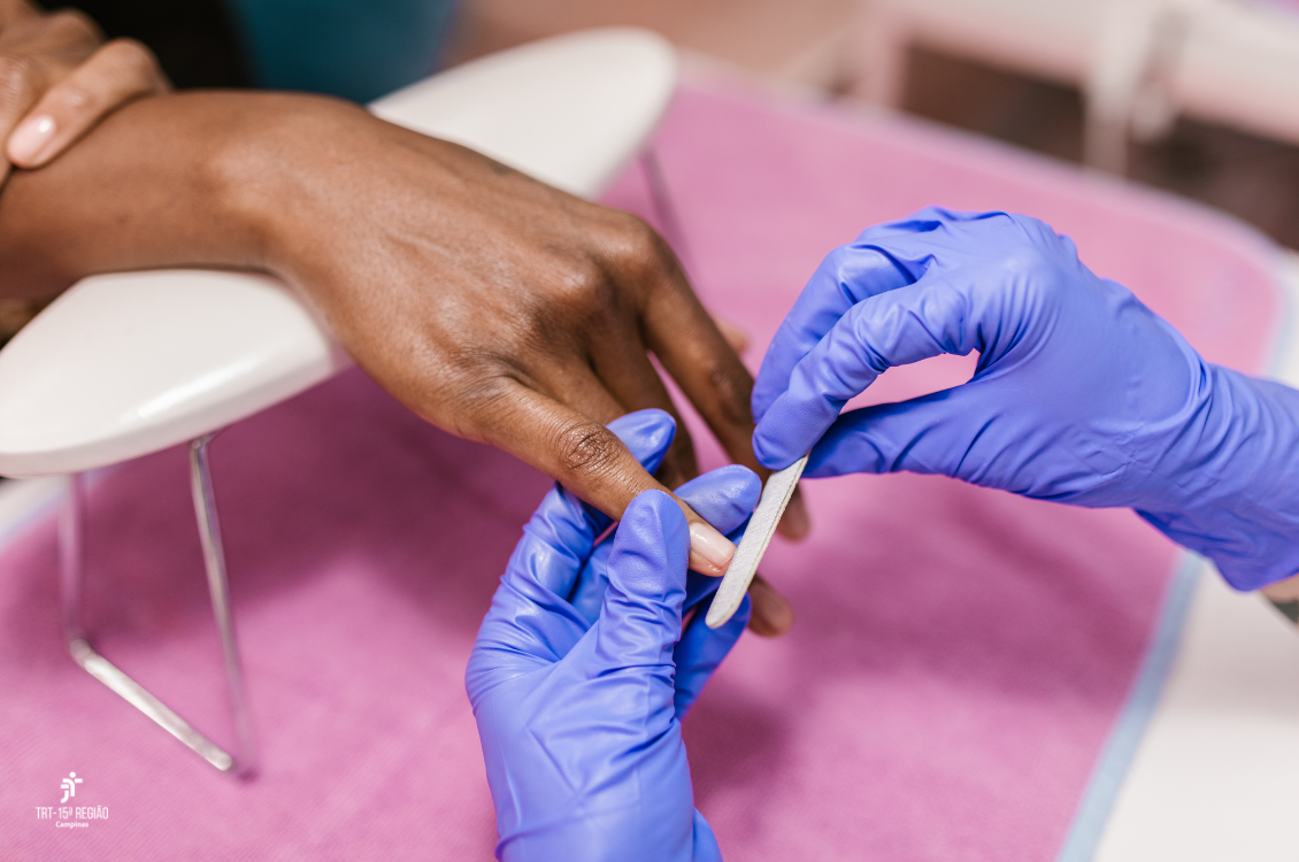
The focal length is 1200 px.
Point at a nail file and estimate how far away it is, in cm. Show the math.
Pixel: (755, 543)
Endpoints: (712, 628), (802, 456)
Size in the image = sqrt((802 - 712)^2 + (628 - 456)^2) = 194 px
Real size ≈ 6.3 cm
Distance = focal length * real size / size in the image = 1200 * 6.3 / 194 = 39.0 cm
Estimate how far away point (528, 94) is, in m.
0.568
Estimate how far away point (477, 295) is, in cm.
42.0
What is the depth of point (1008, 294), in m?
0.379
